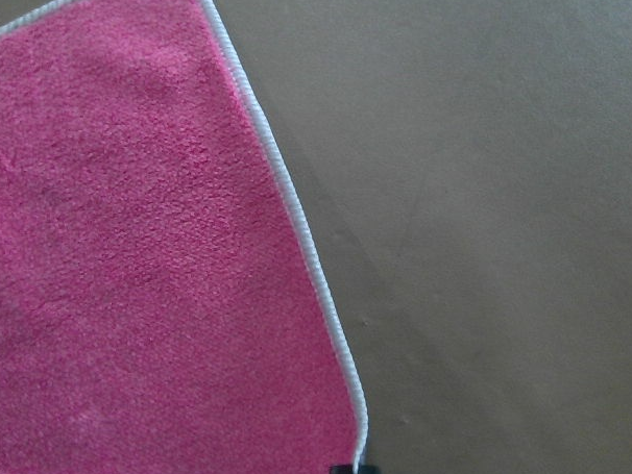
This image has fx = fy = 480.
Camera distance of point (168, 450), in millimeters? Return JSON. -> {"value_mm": 195}
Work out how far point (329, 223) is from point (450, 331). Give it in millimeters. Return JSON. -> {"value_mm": 65}
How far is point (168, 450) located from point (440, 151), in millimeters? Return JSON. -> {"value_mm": 164}
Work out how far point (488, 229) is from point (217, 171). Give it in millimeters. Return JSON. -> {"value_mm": 114}
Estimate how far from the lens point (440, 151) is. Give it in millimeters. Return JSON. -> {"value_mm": 198}
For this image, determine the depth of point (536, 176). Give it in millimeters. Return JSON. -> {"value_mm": 194}
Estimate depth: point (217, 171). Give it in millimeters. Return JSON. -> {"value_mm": 203}
